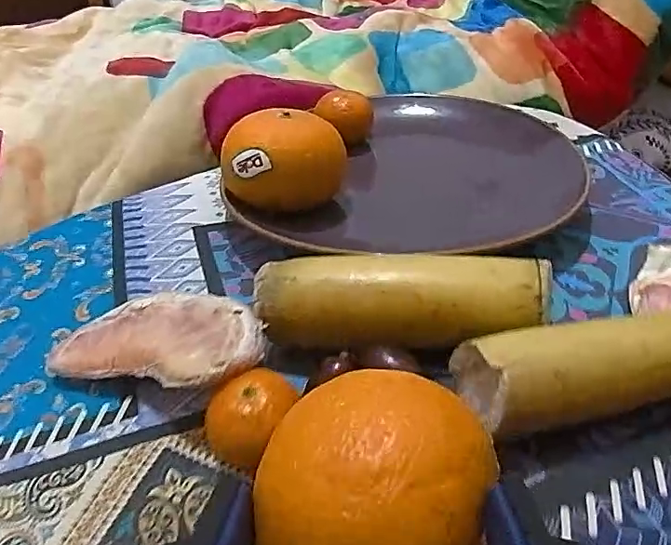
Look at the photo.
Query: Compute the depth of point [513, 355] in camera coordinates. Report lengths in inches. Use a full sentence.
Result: In this image, the depth of point [513, 355] is roughly 6.5 in.
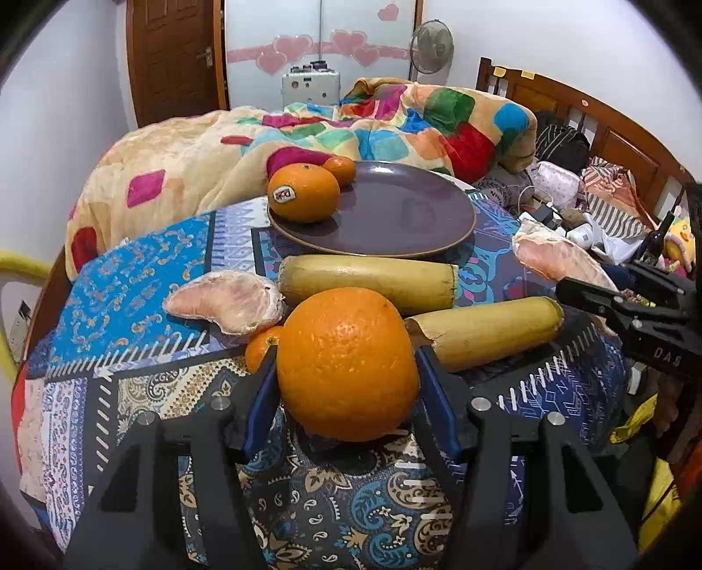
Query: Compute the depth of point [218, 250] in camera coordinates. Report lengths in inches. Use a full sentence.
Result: In this image, the depth of point [218, 250] is roughly 8.7 in.
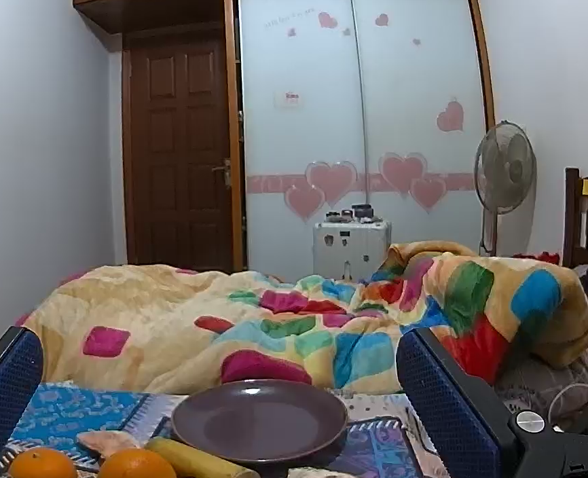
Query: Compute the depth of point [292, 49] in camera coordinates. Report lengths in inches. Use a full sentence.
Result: In this image, the depth of point [292, 49] is roughly 88.0 in.
